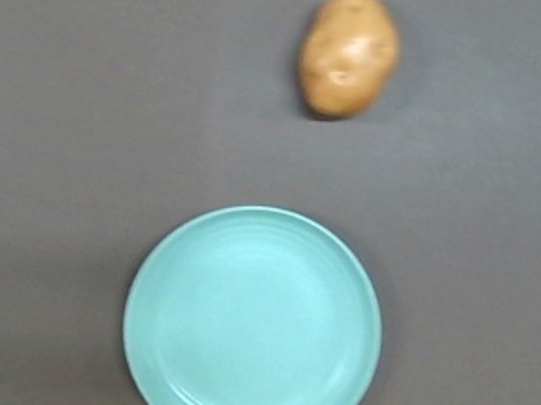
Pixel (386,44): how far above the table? It's 0.048 m up.
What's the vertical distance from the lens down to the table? It's 0.579 m up.
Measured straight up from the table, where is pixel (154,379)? Its height is 0.016 m.
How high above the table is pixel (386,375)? It's 0.000 m up.
